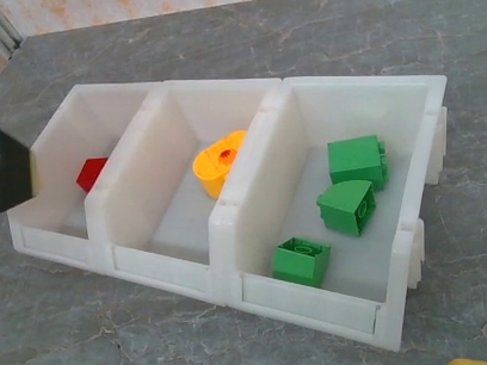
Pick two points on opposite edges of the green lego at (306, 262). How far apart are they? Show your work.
Real size ~ 3.9 cm
Opposite edges: (275, 256), (326, 266)
Apparent size = sqrt((326 - 275)**2 + (266 - 256)**2) = 52 px
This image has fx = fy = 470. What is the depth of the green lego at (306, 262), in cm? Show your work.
Distance = focal length * real size / apparent size = 470 * 3.9 / 52 = 35.2 cm
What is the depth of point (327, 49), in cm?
49.9
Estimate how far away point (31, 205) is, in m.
0.463
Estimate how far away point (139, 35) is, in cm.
67.9
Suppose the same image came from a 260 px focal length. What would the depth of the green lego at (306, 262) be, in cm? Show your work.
Distance = focal length * real size / apparent size = 260 * 3.9 / 52 = 19.5 cm
